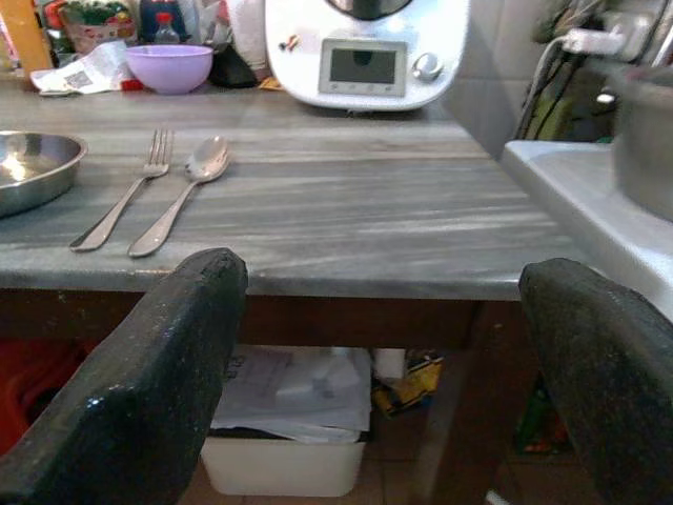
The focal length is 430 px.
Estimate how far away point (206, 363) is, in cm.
7.7
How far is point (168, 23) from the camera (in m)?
0.747
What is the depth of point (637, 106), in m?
0.351
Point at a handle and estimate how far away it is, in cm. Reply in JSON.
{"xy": [155, 236], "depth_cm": 30.2}
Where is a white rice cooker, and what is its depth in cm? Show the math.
Location: (353, 55)
Opposite edges: (268, 55), (461, 55)
Apparent size = 461 - 268 = 193 px
Actual size ≈ 26.8 cm
Distance from the camera = focal length · actual size / apparent size = 430 · 26.8 / 193 = 59.7 cm
